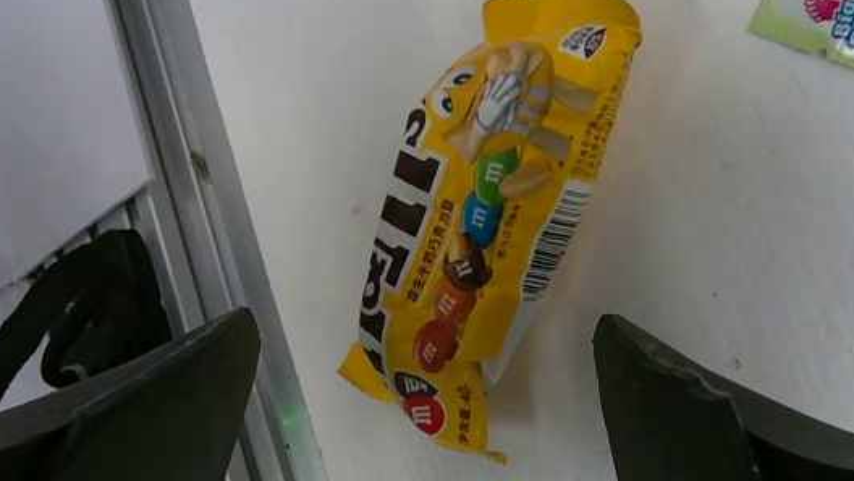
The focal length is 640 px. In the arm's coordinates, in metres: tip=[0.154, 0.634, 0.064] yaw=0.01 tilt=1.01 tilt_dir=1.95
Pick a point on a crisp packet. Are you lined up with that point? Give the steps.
Crisp packet: at (503, 143)
Spot straight below the gripper: (425, 329)
Gap right in the picture: about 0.021 m
Gap up in the picture: about 0.042 m
Picture right, in the arm's axes = (cos(yaw), sin(yaw)) = (cos(0.01), sin(0.01)) = (1.000, 0.010)
Picture up, in the arm's axes = (-sin(yaw), cos(yaw)) = (-0.010, 1.000)
Move = gap right * picture right + gap up * picture up = 0.021 * (1.000, 0.010) + 0.042 * (-0.010, 1.000) = (0.021, 0.042) m
Goal = tip + move = (0.154, 0.634) + (0.021, 0.042) = (0.175, 0.676) m
Distance to move = sqrt(0.021^2 + 0.042^2) = 0.047 m
Lined up (within 0.02 m)? 0.047 >= 0.02, so no
